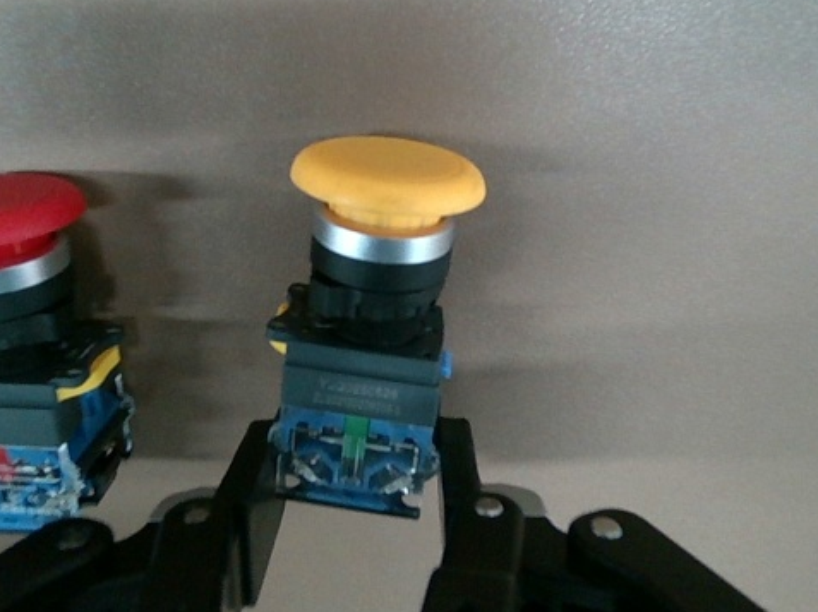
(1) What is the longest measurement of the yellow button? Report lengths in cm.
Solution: About 4.0cm
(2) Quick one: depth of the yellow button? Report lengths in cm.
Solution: About 13.2cm
